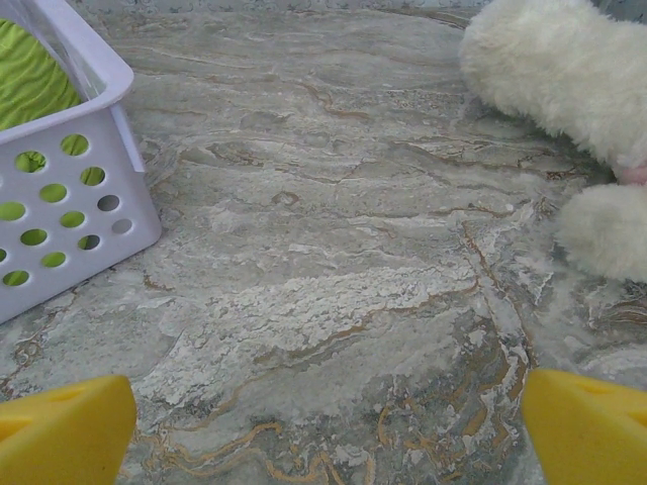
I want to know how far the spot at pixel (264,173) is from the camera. 23.3 cm
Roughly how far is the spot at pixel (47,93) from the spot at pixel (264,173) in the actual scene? 10.9 cm
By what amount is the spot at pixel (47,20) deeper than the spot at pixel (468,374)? 3.1 cm
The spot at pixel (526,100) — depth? 23.3 cm
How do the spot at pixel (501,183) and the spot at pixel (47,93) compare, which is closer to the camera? the spot at pixel (47,93)
